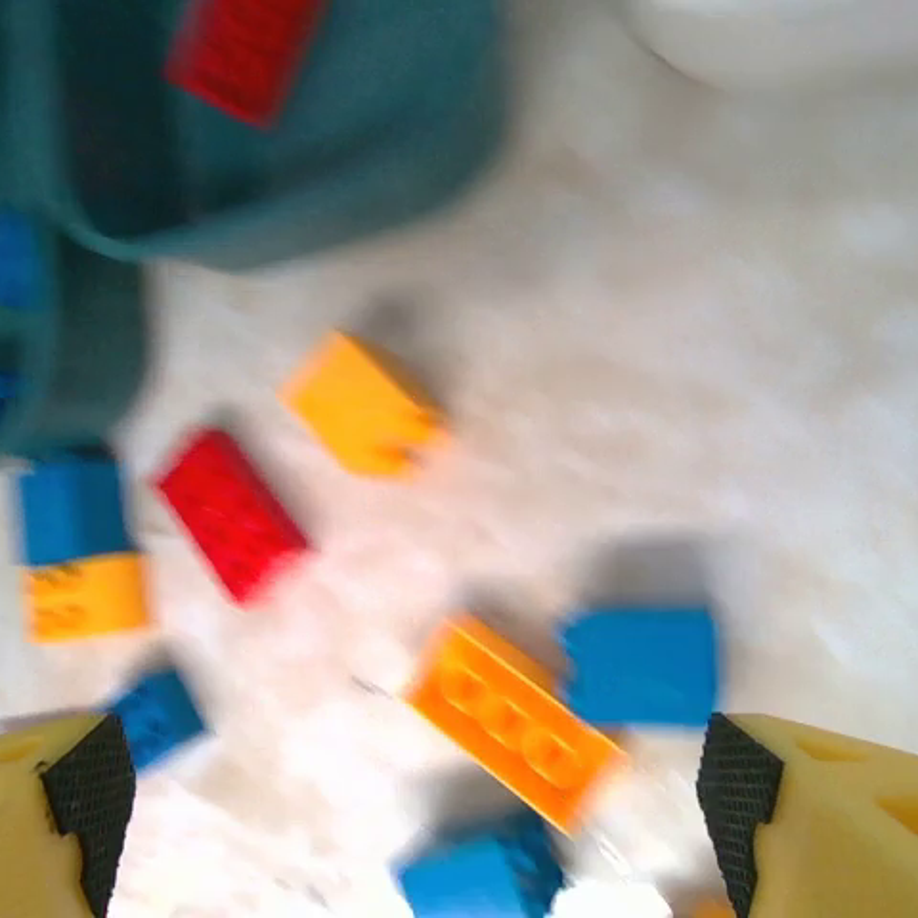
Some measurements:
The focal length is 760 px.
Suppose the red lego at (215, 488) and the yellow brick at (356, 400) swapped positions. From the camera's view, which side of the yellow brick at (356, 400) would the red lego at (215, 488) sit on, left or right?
right
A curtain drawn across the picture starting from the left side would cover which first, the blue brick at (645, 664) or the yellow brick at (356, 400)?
the yellow brick
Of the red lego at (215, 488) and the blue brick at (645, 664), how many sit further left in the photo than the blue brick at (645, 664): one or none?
one
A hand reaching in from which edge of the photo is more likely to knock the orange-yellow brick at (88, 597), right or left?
left
